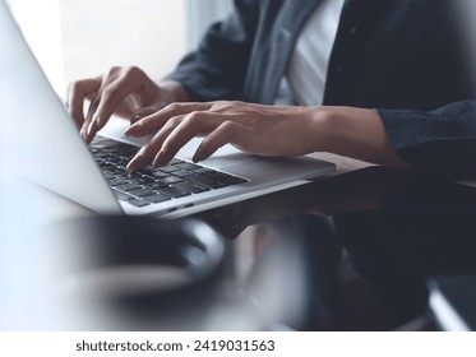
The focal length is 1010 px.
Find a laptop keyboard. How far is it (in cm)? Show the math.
Position in the image: (153, 177)
Edges: (97, 163), (245, 181)
Apparent span = √((245 - 97)² + (181 - 163)²) = 149 px
Actual span ≈ 12.5 cm
Distance = focal length × actual span / apparent span = 1010 × 12.5 / 149 = 84.7 cm
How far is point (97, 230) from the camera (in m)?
0.685
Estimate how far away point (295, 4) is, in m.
1.266
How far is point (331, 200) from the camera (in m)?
0.825
